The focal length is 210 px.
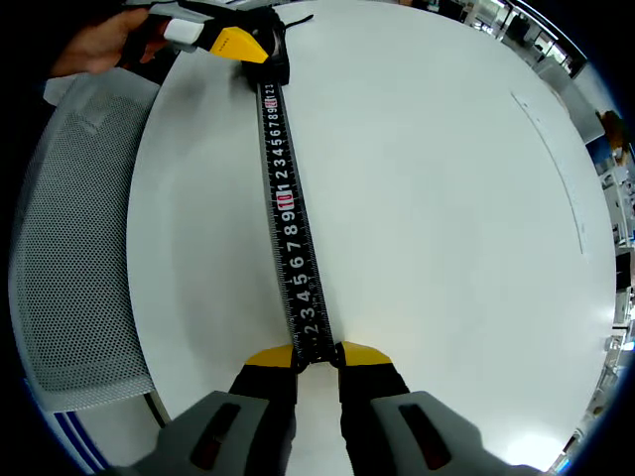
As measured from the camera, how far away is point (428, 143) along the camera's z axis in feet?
0.491

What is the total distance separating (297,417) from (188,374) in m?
0.096

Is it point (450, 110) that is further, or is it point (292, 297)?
point (450, 110)

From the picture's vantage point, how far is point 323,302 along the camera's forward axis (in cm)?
11.7

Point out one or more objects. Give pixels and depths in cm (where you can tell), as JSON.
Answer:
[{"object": "grey mesh chair", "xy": [74, 249]}, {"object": "case", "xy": [278, 72], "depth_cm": 14.8}, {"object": "blade", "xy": [286, 208], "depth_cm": 12.6}]

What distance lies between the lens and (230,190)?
0.486 ft

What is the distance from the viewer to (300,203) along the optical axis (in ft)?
0.418

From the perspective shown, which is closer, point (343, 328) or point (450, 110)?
point (343, 328)

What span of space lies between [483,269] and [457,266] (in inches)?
1.14

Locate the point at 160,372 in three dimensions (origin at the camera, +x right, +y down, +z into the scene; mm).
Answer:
(-148, 118, 125)

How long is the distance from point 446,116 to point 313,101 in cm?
13.7

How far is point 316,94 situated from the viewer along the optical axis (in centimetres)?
16.2

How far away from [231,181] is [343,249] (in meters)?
0.100

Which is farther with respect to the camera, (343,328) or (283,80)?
(283,80)

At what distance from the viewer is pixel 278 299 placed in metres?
0.134

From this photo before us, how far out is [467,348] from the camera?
0.121 metres

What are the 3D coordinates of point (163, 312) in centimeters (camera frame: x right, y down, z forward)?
(-13.2, 5.7, 13.4)

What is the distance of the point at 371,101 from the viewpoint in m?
0.159
